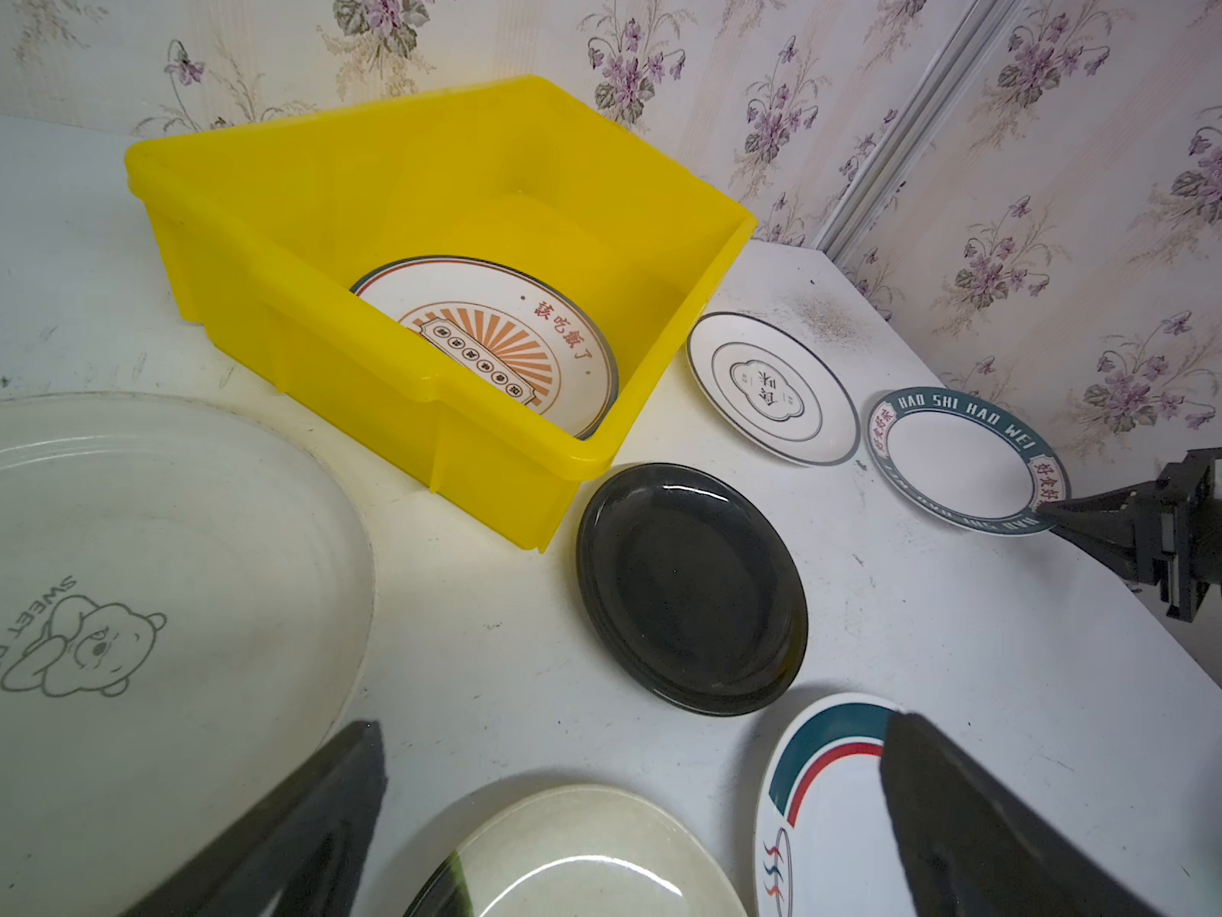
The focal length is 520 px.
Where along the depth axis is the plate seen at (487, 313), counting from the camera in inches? 14.8
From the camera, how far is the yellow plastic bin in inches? 19.1
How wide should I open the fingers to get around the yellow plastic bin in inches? 9.4
